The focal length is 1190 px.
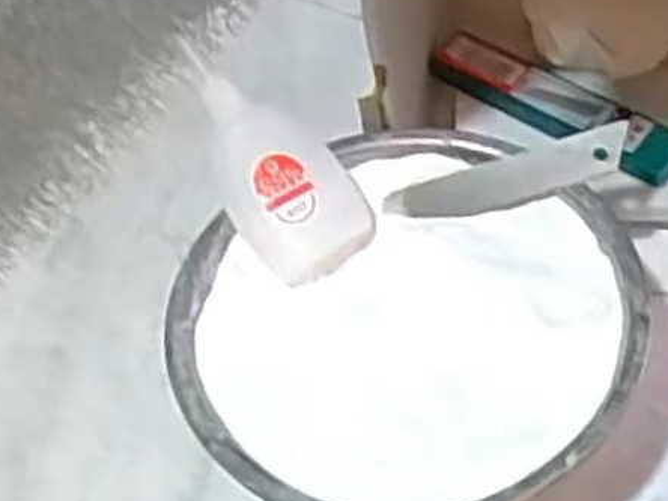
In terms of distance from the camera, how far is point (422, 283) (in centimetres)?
44.3

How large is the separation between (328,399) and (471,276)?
7.2cm

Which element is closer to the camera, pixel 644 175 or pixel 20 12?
pixel 644 175

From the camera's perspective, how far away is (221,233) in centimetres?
45.1

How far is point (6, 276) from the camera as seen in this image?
20.84 inches

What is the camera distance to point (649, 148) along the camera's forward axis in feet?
1.551

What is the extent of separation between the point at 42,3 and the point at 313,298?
0.912ft

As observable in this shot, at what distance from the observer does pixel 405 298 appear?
0.440 metres

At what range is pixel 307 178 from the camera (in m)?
0.445

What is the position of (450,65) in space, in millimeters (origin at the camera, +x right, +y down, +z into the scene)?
(50, -78, 507)

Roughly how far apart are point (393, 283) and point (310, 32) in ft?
0.629

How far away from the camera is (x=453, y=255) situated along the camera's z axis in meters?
0.445

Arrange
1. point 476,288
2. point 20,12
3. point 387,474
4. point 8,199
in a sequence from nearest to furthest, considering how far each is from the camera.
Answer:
point 387,474, point 476,288, point 8,199, point 20,12

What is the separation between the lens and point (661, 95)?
1.588ft

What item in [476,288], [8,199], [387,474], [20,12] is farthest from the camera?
[20,12]

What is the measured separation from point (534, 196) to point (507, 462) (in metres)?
0.110

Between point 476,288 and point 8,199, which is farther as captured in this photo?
point 8,199

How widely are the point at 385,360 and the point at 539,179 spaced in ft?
0.295

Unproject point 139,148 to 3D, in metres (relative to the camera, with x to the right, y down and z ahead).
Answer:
(-0.089, -0.047, 0.567)

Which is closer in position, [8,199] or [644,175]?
[644,175]

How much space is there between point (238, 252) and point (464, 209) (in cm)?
8.6

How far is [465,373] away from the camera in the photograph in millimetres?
415

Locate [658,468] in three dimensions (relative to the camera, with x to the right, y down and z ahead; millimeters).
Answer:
(118, 79, 420)
